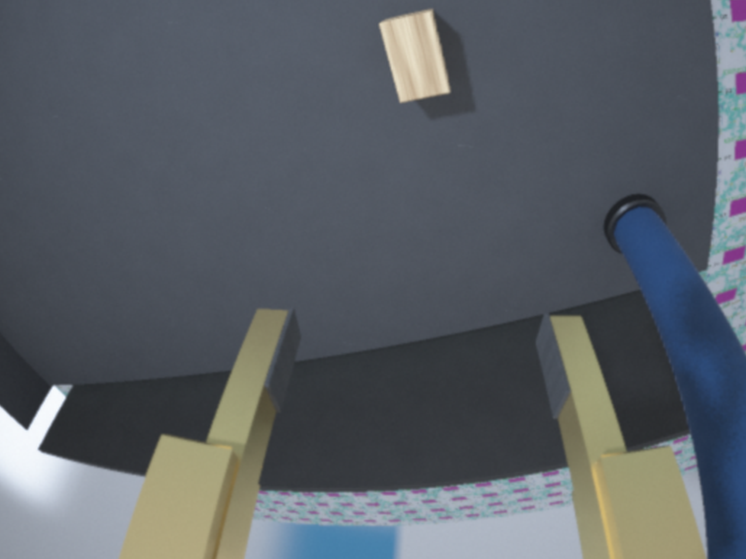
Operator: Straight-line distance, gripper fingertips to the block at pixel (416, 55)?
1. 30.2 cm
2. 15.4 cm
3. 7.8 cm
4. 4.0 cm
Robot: 1
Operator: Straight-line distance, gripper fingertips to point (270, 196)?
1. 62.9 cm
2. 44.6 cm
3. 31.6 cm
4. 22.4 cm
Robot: 2
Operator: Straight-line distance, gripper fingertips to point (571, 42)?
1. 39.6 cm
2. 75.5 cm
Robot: 1
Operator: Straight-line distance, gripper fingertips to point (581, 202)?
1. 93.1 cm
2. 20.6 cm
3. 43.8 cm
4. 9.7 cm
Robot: 3
